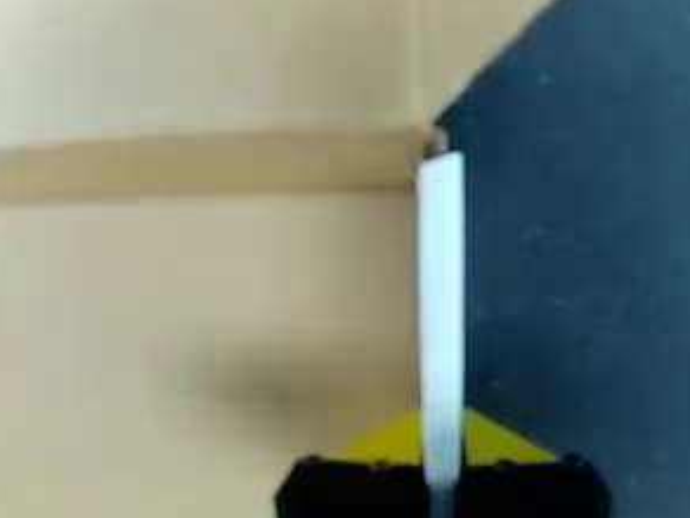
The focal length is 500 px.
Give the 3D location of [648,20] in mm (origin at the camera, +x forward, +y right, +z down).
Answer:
(89, 69, -56)

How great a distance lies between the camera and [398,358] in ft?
0.355

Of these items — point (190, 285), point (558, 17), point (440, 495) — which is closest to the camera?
point (440, 495)

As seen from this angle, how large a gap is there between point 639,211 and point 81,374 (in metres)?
0.149

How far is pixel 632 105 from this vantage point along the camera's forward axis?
0.093 meters

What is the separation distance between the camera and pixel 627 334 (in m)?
0.099

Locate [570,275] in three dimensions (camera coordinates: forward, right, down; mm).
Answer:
(99, 49, 4)

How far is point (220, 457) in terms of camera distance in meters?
0.119

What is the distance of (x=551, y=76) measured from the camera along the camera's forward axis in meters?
0.095

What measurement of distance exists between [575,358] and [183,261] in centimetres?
9.3

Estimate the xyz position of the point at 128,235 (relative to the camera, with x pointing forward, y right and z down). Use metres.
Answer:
(0.115, -0.054, -0.005)

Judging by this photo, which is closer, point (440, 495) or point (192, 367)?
point (440, 495)

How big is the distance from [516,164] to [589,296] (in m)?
0.034

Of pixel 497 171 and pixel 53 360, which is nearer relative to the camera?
pixel 497 171

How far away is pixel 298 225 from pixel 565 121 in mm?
63

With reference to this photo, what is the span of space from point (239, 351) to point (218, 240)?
26mm

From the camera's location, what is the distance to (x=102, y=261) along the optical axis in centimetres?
11.7

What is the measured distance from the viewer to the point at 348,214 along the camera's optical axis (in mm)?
106

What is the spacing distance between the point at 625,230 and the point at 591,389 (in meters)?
0.038

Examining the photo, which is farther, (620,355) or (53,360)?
(53,360)

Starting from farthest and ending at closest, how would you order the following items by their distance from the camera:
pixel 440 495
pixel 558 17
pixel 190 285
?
pixel 190 285 > pixel 558 17 > pixel 440 495

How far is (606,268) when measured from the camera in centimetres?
9.8

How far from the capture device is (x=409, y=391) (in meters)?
0.109
